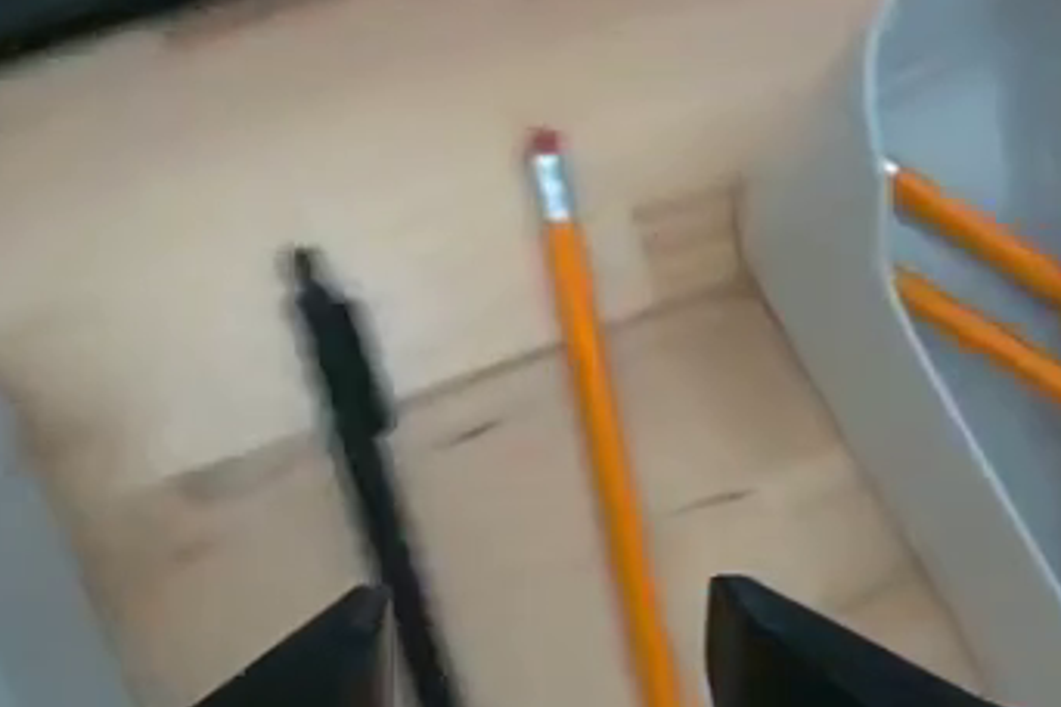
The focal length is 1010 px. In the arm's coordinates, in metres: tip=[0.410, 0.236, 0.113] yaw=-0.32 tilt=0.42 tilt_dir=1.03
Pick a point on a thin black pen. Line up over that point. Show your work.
Thin black pen: pixel (392, 565)
Where the gripper would land: (454, 568)
Offset right in the image ≈ -0.014 m
Offset up in the image ≈ 0.001 m
Image right, in the arm's axes = (cos(yaw), sin(yaw)) = (cos(-0.32), sin(-0.32)) = (0.949, -0.315)
Image up, in the arm's axes = (-sin(yaw), cos(yaw)) = (0.315, 0.949)
Move = offset right × image right + offset up × image up = -0.014 × (0.949, -0.315) + 0.001 × (0.315, 0.949) = (-0.013, 0.005) m
Goal = tip + move = (0.410, 0.236) + (-0.013, 0.005) = (0.397, 0.241) m
Length of the move = √((-0.013)² + 0.005²) = 0.014 m
Lined up before the move (within 0.02 m)? 0.014 < 0.02, so yes
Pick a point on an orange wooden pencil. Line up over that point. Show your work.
Orange wooden pencil: pixel (622, 516)
Where the gripper would land: (454, 568)
Offset right in the image ≈ 0.036 m
Offset up in the image ≈ 0.011 m
Image right, in the arm's axes = (cos(yaw), sin(yaw)) = (cos(-0.32), sin(-0.32)) = (0.949, -0.315)
Image up, in the arm's axes = (-sin(yaw), cos(yaw)) = (0.315, 0.949)
Move = offset right × image right + offset up × image up = 0.036 × (0.949, -0.315) + 0.011 × (0.315, 0.949) = (0.038, -0.001) m
Goal = tip + move = (0.410, 0.236) + (0.038, -0.001) = (0.448, 0.235) m
Length of the move = √(0.038² + (-0.001)²) = 0.038 m
Lined up before the move (within 0.02 m)? 0.038 ≥ 0.02, so no
